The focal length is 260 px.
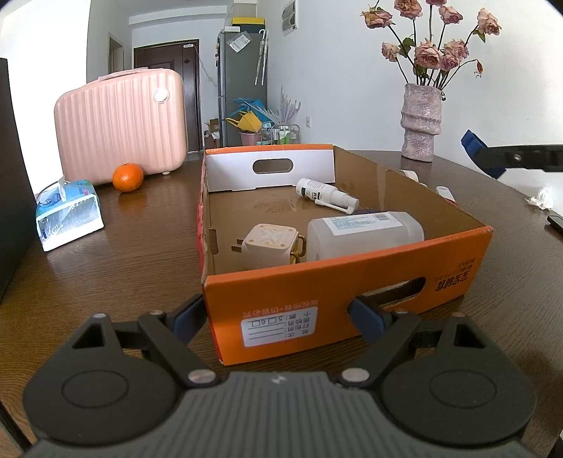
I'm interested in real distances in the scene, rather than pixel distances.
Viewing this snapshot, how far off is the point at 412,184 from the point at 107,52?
3.670 m

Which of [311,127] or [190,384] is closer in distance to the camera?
[190,384]

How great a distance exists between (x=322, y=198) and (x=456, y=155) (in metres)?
0.758

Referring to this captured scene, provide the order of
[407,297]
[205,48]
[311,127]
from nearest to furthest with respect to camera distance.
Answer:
[407,297]
[311,127]
[205,48]

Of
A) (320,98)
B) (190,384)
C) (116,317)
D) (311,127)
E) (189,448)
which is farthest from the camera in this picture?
(311,127)

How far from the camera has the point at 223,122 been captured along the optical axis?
286.1 cm

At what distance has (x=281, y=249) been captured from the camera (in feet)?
0.687

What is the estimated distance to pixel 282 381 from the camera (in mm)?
56

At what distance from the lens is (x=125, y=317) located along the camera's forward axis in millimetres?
181

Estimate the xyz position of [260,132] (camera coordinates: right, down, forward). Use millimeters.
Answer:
(-188, -979, 2382)

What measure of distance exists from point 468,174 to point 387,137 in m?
0.631

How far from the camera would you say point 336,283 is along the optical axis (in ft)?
0.411

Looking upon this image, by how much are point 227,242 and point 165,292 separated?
0.303 feet

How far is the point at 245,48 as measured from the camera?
2.467 m

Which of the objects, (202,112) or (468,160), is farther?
(202,112)

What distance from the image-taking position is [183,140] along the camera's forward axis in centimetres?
50.5

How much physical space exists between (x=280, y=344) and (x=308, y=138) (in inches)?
81.15

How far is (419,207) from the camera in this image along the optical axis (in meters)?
0.235

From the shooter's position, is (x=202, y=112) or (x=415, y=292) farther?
(x=202, y=112)

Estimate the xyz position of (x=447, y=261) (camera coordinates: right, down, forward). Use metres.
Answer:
(0.111, 0.017, 0.149)

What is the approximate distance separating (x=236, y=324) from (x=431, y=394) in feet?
0.319

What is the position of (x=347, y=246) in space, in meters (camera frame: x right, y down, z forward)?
(0.045, 0.008, 0.172)

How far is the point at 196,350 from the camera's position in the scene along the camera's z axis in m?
0.159
